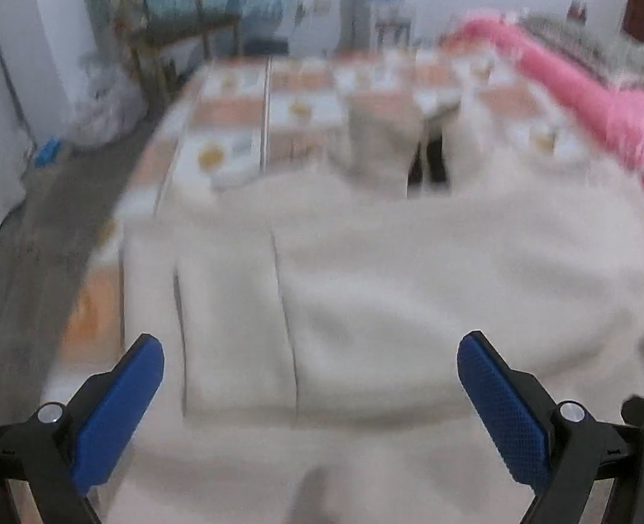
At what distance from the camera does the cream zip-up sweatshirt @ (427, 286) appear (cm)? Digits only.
23.5

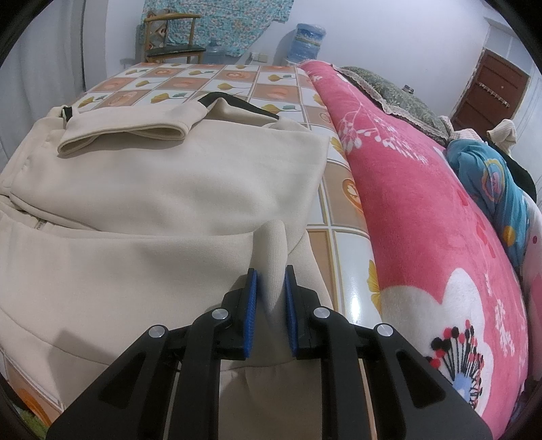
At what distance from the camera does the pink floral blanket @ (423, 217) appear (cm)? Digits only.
17.0

